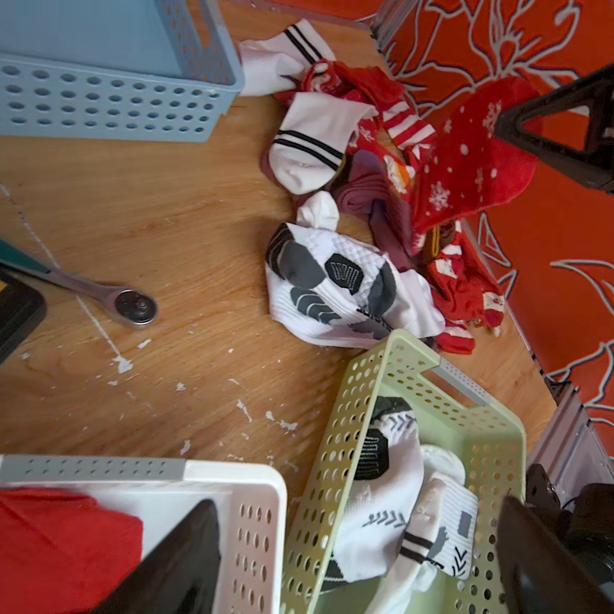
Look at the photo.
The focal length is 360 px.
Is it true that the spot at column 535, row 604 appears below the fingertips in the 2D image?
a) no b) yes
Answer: b
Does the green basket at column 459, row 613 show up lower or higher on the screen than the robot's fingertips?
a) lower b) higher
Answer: a
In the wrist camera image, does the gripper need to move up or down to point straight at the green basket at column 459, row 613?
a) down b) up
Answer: a
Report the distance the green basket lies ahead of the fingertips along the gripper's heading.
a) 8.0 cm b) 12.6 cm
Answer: b
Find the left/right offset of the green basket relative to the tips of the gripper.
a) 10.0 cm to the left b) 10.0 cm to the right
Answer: b
